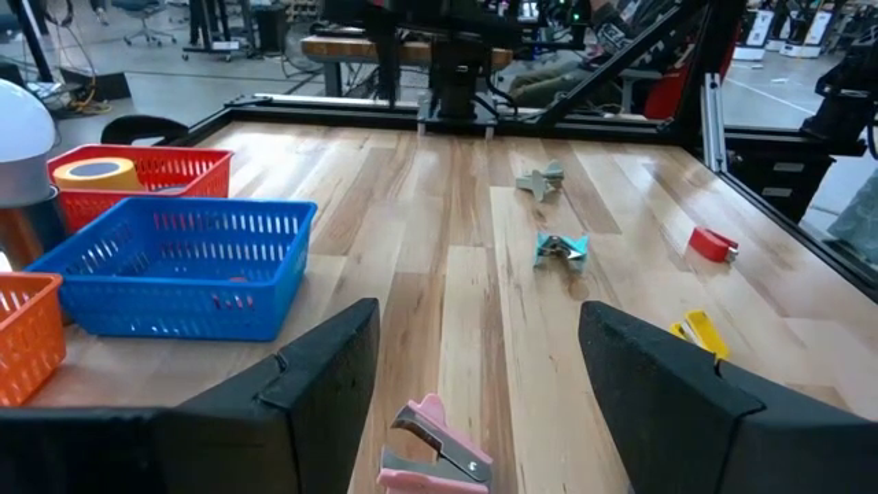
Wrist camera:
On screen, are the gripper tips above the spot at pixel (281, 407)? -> Yes.
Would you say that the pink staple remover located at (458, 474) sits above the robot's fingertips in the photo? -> No.
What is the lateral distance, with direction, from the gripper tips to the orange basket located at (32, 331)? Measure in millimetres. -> The lateral move that lines the hand up with the orange basket located at (32, 331) is 239 millimetres left.
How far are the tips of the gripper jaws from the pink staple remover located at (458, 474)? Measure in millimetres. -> From the end effector fingertips to the pink staple remover located at (458, 474) it is 143 millimetres.
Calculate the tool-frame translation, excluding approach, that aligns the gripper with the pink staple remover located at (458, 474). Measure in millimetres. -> In the gripper's own frame, pointing the fingers straight at the pink staple remover located at (458, 474) calls for a shift of 2 millimetres left and 124 millimetres down.
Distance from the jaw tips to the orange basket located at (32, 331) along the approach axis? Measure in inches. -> Projected onto the approach axis, the distance from the fingertips to the orange basket located at (32, 331) comes to 4.6 inches.
